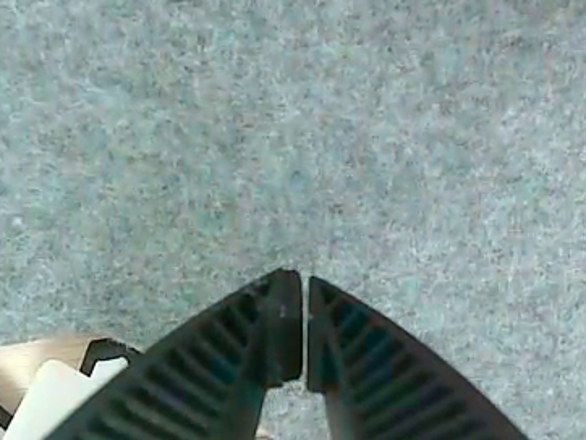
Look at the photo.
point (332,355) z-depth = 11.4 cm
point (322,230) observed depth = 24.2 cm
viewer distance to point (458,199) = 24.0 cm
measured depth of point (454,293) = 25.2 cm
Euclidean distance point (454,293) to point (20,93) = 15.4 cm
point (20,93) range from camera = 22.5 cm
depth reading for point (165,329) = 25.3 cm
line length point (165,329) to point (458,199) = 10.8 cm
